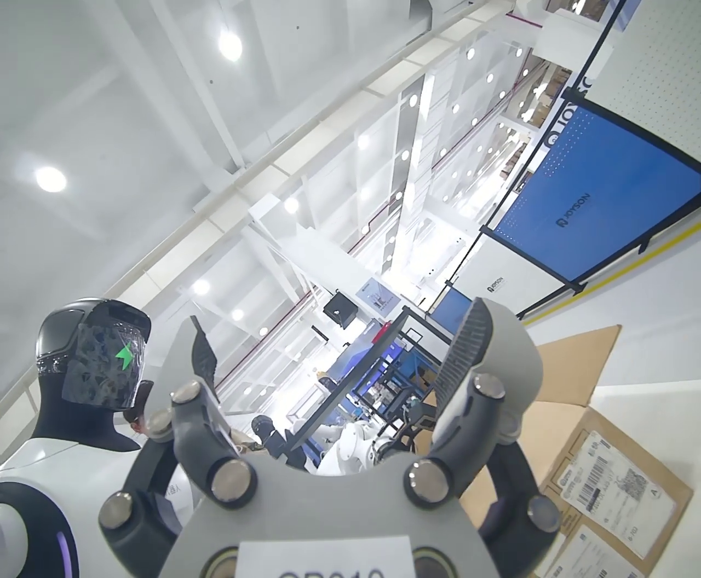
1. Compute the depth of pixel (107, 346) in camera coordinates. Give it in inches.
~17.6 in
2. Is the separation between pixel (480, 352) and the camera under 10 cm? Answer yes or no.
Yes
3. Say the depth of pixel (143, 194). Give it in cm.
~353.1 cm
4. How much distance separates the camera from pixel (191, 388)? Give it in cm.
~7.9 cm
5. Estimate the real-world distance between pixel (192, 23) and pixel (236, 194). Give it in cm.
~205.0 cm
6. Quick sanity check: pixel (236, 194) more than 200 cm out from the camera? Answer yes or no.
Yes
